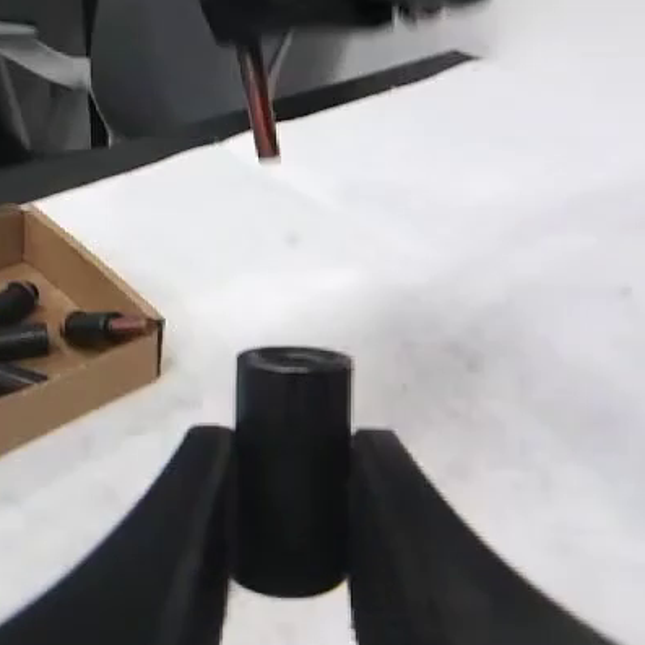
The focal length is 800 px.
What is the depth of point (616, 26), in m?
0.799
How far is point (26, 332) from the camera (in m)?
0.435
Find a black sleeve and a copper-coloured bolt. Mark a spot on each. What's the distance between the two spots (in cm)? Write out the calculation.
Black sleeve: at (293, 389), depth ≈ 10.7 cm
Copper-coloured bolt: at (257, 106), depth ≈ 29.2 cm
Difference across the image ≈ 7.6 cm
Depth difference = 29.2 - 10.7 = 18.5 cm
Distance = sqrt(difference across the image^2 + depth difference^2) = sqrt(7.6^2 + 18.5^2) = 20.0 cm
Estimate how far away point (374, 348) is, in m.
0.468
